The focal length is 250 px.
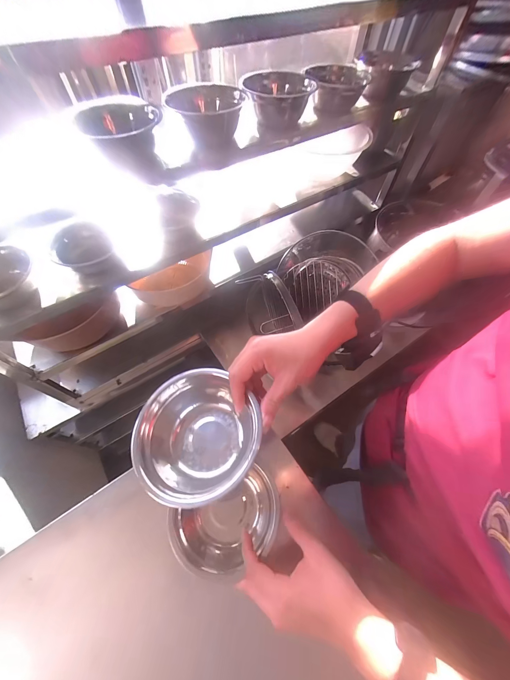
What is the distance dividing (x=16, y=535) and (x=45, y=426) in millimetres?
258

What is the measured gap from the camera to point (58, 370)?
2.003 feet

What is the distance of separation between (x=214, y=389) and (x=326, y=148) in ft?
2.282

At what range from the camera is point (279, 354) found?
11.86 inches

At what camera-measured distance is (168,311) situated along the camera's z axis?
0.690m

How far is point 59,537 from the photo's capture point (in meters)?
0.377

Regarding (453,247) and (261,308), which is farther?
(261,308)

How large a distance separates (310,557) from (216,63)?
3.472 feet

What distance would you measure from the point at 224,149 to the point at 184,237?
18.6 cm

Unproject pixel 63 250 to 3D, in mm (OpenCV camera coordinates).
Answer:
(-379, -177, 504)

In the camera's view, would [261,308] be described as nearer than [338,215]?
Yes

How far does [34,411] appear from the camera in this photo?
720 mm

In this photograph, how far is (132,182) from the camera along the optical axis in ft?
1.588

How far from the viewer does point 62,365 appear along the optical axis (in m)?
0.609

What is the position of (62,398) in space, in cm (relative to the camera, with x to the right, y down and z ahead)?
(-51.2, 15.5, 67.9)

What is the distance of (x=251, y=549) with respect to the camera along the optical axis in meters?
0.312

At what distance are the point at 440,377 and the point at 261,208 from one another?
641 millimetres

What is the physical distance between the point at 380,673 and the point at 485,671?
118 millimetres

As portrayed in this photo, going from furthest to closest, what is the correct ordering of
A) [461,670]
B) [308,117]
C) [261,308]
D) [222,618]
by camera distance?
[261,308] > [308,117] > [222,618] > [461,670]

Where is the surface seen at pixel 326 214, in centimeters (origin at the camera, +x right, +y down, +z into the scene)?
(29.4, -51.9, 105.0)

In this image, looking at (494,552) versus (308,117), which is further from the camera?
(308,117)

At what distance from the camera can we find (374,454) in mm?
352

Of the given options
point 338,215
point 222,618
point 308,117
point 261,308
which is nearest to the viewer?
point 222,618
